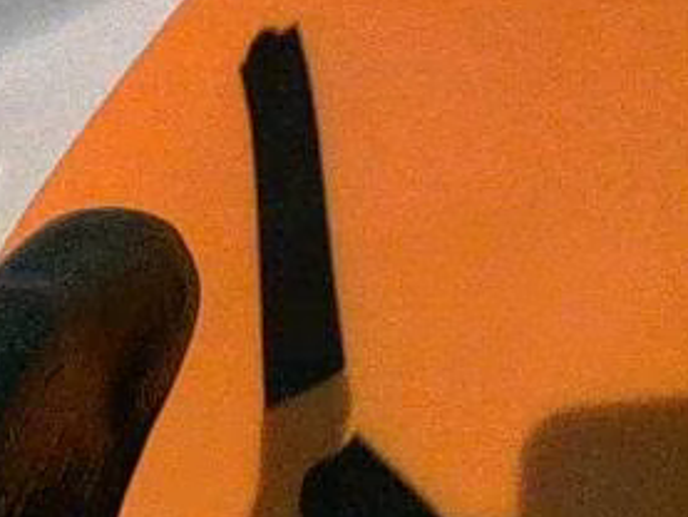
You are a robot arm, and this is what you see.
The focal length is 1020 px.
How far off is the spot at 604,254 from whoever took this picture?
It's about 4.8 in away.
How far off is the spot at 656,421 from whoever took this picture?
It's about 4.4 in away.
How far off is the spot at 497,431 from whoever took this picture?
It's about 4.9 in away.
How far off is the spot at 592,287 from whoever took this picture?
It's about 4.8 in away.
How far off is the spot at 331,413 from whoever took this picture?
It's about 5.7 in away.
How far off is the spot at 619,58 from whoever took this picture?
It's about 5.1 in away.
